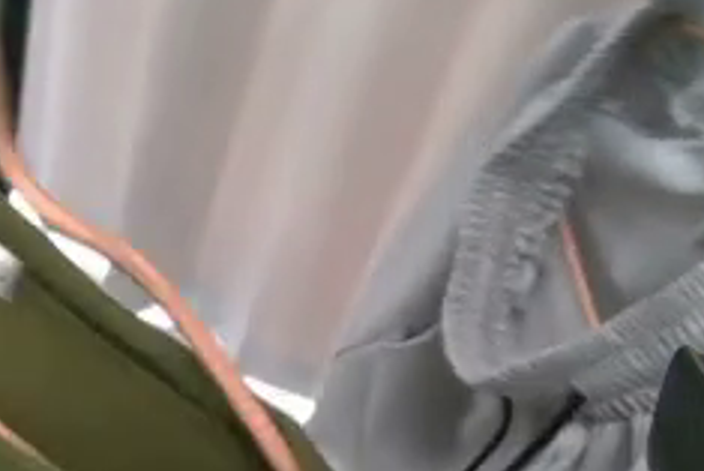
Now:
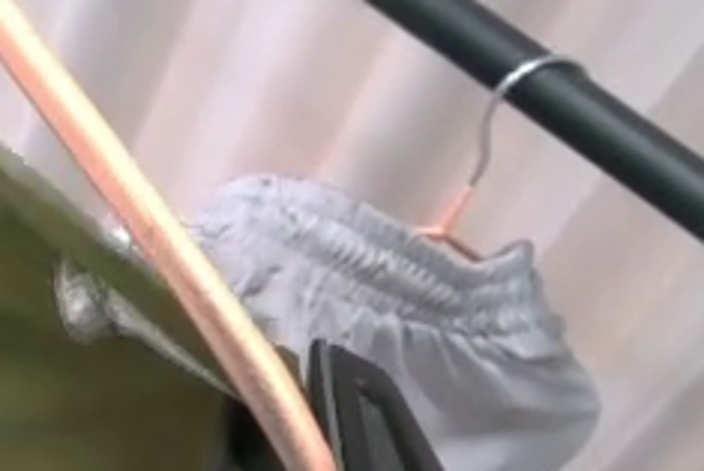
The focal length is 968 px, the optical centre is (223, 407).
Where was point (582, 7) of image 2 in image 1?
out of view
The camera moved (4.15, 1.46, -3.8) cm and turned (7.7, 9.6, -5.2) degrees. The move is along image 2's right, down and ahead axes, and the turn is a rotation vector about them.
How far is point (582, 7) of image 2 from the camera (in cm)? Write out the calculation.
Same point in image 1: out of view, so can't triangulate
Depth by eye ≈ 80.2 cm
